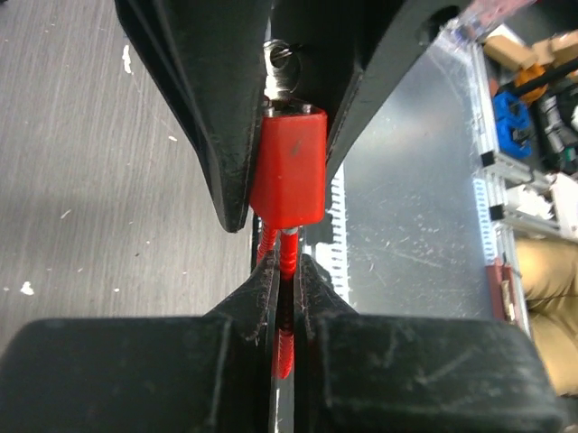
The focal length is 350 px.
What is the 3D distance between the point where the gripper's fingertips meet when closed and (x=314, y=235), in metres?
0.288

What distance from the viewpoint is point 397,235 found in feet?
1.702

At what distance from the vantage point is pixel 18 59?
11.93 inches

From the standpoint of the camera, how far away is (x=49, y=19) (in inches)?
12.80

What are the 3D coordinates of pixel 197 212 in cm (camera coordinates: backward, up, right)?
(-36.1, 0.6, -9.4)

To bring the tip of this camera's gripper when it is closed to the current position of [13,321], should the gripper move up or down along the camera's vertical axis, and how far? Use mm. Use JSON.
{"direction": "down", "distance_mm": 60}

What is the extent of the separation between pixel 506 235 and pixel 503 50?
2925mm

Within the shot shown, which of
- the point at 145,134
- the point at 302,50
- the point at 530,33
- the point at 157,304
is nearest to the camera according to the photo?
the point at 302,50

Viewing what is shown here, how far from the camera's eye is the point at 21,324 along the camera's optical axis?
0.263 meters

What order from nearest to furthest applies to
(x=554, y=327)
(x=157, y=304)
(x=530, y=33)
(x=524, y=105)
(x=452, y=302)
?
(x=157, y=304)
(x=452, y=302)
(x=554, y=327)
(x=524, y=105)
(x=530, y=33)

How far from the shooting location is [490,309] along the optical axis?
60.7 centimetres

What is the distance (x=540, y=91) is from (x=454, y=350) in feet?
12.993

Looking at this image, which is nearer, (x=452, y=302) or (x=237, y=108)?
(x=237, y=108)

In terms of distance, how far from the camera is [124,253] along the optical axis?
0.314m

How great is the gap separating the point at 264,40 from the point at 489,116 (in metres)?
0.875

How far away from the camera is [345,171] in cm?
49.1

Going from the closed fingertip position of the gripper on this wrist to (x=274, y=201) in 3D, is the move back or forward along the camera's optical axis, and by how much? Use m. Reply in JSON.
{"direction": "back", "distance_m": 0.056}

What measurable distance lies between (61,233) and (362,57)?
0.300 m

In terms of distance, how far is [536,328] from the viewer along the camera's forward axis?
81.3 cm

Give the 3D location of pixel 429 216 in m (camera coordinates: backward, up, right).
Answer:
(-0.574, 0.003, 0.228)

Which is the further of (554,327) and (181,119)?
(554,327)

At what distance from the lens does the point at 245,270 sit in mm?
375

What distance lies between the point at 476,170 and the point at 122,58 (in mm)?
643

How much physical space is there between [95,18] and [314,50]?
36.1cm

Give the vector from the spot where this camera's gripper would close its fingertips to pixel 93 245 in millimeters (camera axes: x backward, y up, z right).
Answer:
(-153, -7, -166)

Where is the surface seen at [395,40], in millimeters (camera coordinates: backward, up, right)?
(-72, 37, 22)

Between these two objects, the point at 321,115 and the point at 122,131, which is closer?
the point at 321,115
